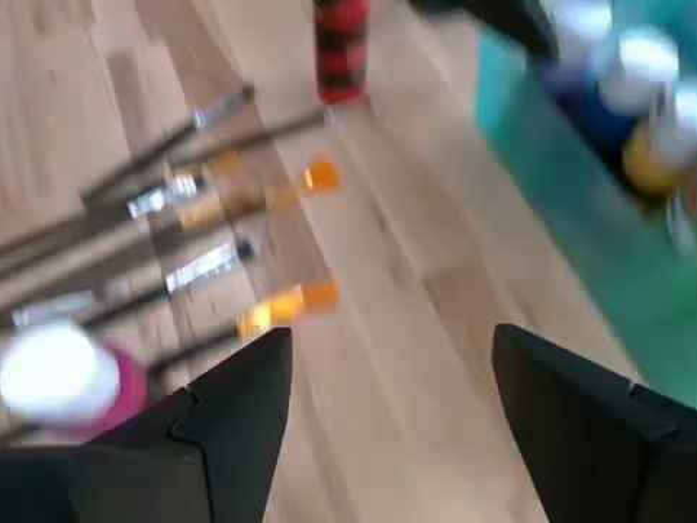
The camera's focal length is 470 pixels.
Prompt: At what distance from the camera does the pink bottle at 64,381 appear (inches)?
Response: Its depth is about 5.4 in.

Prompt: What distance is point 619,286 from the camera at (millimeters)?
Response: Somewhere near 233 mm.

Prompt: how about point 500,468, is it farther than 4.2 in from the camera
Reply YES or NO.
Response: YES.

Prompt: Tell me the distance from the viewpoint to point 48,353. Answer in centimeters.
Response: Estimated at 14.0 cm.

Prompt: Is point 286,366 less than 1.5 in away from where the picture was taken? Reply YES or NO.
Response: NO.

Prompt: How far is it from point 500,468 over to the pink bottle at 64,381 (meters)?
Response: Best guess: 0.185 m.

